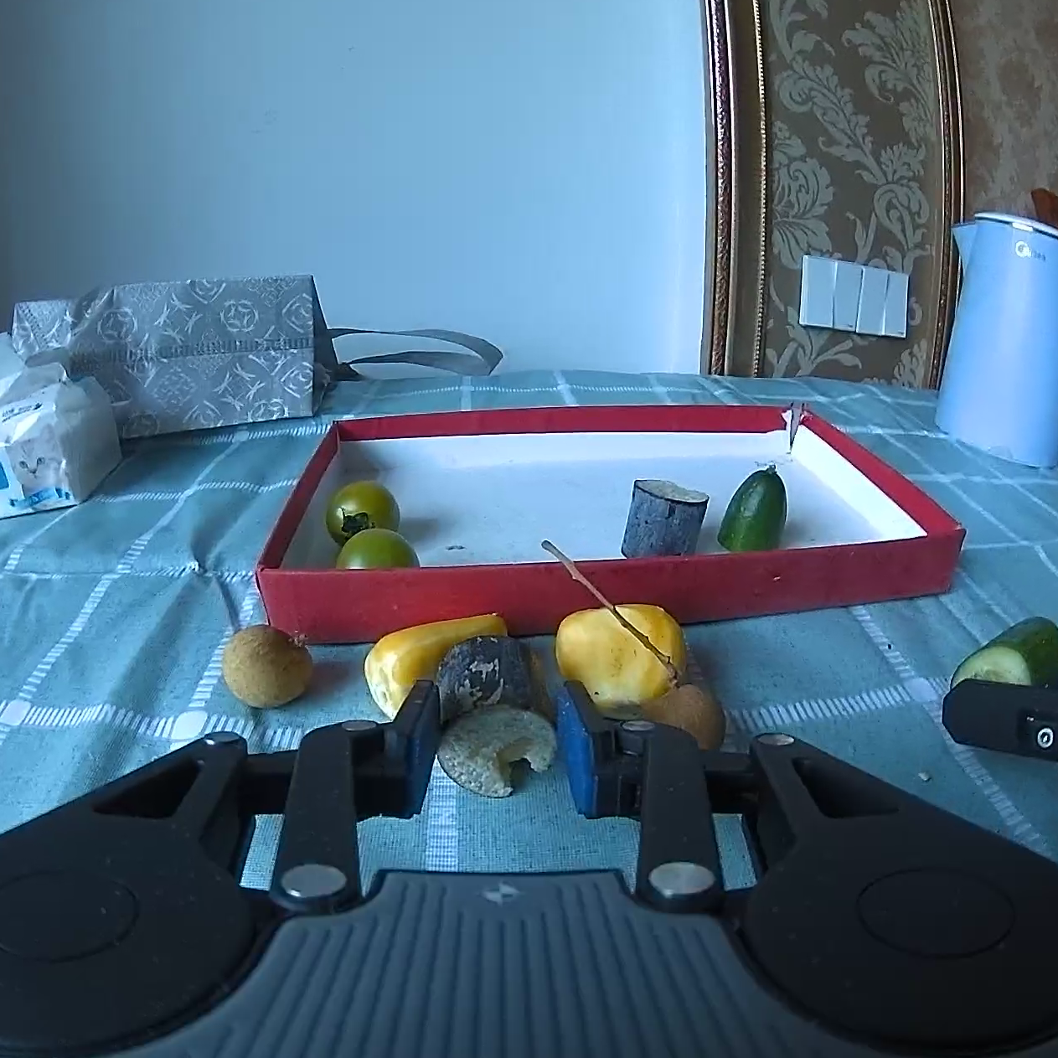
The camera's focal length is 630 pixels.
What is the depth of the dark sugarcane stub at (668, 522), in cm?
28.5
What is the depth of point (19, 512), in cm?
34.8
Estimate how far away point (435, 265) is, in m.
0.712
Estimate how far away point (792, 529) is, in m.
0.314
